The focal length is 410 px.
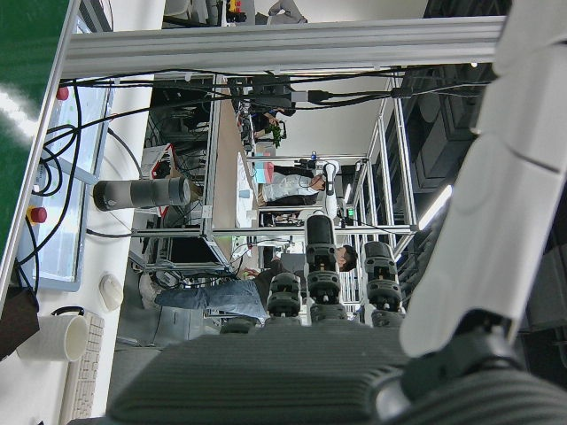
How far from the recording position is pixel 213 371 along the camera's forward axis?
0.119 metres

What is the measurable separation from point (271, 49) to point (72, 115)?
0.469 m

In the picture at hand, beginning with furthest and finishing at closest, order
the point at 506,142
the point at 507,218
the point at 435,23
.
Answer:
1. the point at 435,23
2. the point at 506,142
3. the point at 507,218

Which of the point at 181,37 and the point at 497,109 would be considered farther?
the point at 181,37

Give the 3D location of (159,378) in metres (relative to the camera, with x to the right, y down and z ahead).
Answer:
(-0.036, 0.046, 0.116)

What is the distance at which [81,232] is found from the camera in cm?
91.4

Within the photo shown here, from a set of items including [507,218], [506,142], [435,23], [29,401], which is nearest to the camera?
[507,218]

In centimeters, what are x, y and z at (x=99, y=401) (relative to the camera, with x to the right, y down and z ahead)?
(-46.2, 46.5, 102.2)

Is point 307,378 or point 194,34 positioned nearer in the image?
point 307,378

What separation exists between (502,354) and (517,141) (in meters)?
0.082

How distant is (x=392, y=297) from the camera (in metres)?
0.239

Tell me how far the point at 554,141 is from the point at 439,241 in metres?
0.068

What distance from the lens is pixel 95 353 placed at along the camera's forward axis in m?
0.982

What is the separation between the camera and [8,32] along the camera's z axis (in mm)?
343

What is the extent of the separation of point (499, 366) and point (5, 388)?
0.857 metres

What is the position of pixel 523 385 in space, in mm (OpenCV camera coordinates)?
(54, 39, 93)

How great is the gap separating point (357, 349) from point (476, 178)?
0.064 meters

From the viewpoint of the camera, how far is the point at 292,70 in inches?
23.38

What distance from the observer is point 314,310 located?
22.2 cm

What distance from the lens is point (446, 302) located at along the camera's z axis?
4.27 inches

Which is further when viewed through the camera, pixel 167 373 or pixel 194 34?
pixel 194 34

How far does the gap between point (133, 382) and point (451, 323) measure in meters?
0.092

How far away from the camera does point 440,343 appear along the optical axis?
0.108 m
